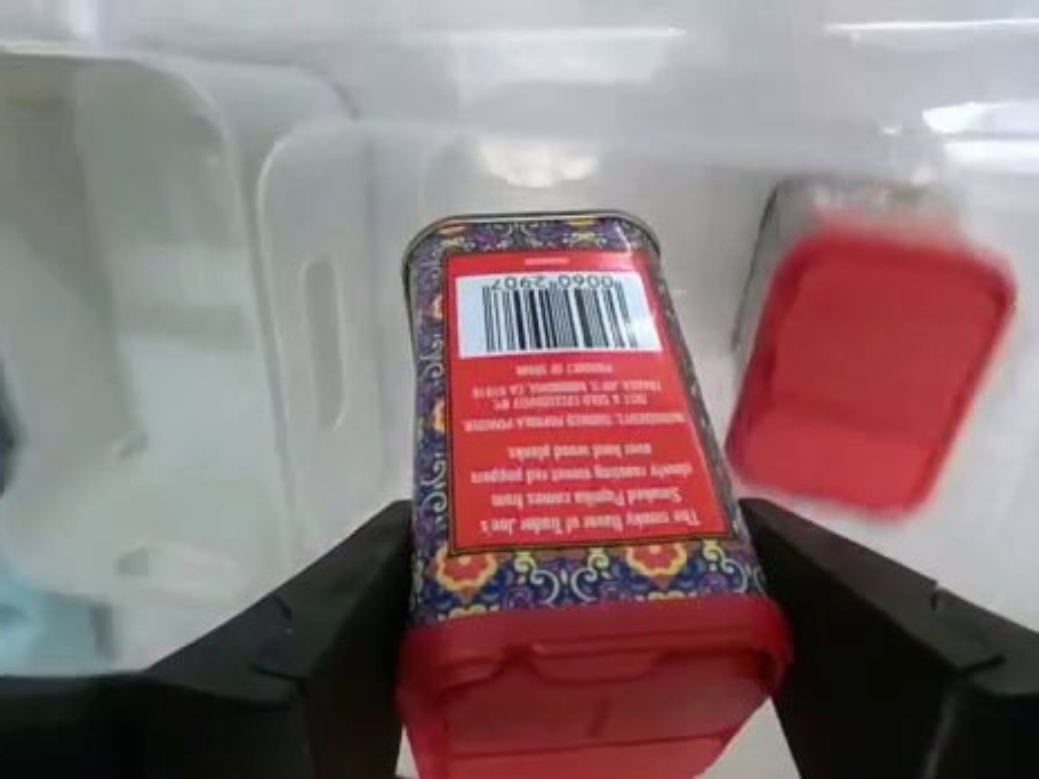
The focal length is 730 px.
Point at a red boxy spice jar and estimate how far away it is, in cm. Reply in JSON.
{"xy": [573, 427], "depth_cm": 9.9}
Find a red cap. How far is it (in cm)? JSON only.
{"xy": [589, 672], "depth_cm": 8.1}
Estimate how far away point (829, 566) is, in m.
0.080
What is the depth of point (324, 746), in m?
0.062
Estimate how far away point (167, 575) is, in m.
0.384
